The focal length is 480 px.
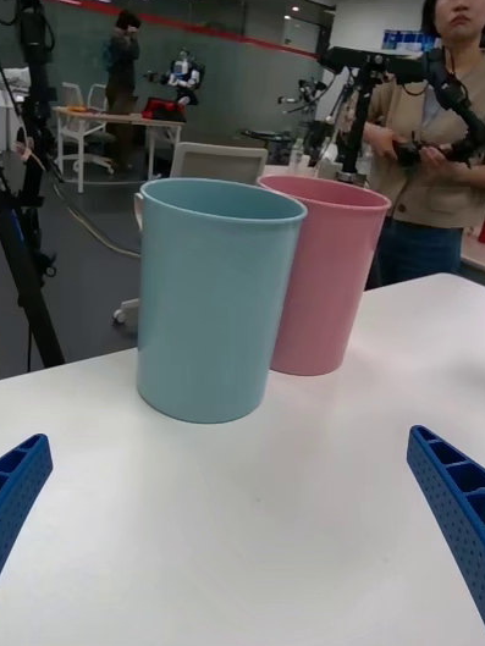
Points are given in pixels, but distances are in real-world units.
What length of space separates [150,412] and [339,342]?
9.46 inches

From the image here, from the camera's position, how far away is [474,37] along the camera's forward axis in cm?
118.6

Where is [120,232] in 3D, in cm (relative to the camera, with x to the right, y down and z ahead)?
(-87.1, -64.6, 338.7)

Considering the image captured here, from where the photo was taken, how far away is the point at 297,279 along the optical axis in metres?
0.514

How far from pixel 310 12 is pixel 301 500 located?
247.65 inches

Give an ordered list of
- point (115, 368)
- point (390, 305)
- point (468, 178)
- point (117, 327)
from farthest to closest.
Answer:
point (117, 327), point (468, 178), point (390, 305), point (115, 368)

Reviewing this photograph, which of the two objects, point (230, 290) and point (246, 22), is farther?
point (246, 22)

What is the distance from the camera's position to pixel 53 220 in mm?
3343

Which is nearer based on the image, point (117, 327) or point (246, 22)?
point (117, 327)

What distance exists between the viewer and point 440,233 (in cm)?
138.2

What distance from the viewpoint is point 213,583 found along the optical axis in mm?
321

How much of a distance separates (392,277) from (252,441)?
1.173 m

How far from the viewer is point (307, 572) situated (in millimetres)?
343

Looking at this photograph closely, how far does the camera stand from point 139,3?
4778 mm

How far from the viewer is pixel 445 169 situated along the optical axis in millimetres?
1227

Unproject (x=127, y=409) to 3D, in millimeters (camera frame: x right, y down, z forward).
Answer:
(-111, 83, 464)

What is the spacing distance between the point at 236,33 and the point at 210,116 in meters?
0.955

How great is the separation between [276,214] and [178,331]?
0.157 m

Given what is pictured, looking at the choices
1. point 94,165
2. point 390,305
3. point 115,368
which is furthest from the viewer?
point 94,165

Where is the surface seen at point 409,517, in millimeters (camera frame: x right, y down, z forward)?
(140, 162, 406)

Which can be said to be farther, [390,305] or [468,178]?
[468,178]

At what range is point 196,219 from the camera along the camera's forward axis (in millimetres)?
361

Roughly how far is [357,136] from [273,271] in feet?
3.513
